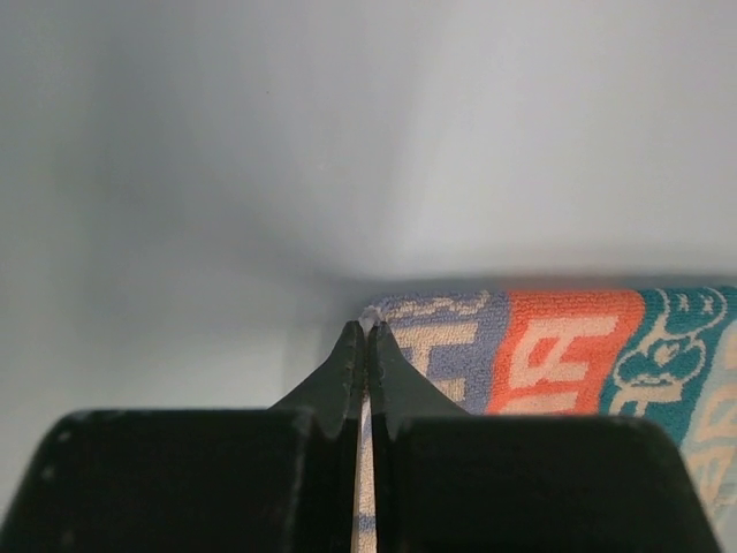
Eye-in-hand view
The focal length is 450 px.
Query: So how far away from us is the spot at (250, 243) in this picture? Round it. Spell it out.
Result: Fourteen centimetres
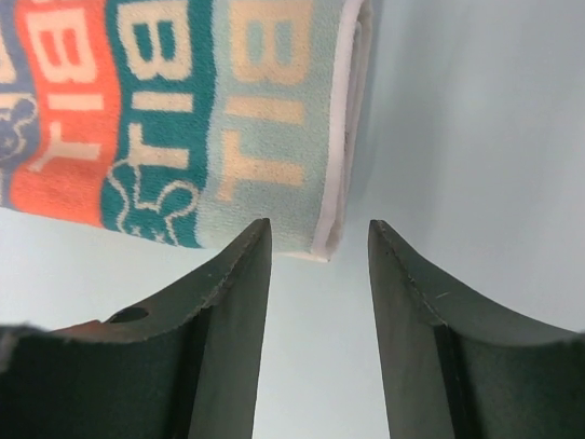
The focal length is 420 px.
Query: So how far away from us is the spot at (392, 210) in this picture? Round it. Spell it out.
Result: Twenty-two centimetres
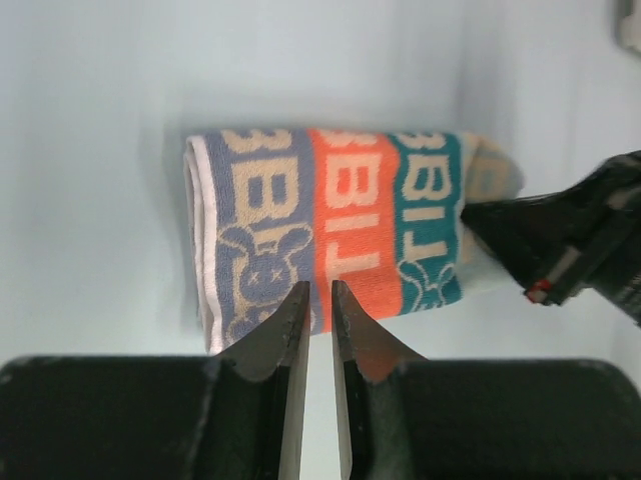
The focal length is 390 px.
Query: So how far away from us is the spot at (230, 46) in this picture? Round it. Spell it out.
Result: Twenty-two centimetres
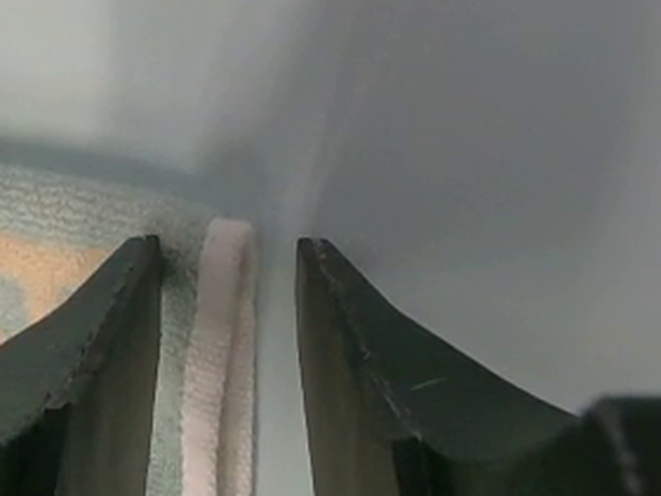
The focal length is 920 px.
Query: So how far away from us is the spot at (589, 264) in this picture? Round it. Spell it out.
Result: Sixteen centimetres
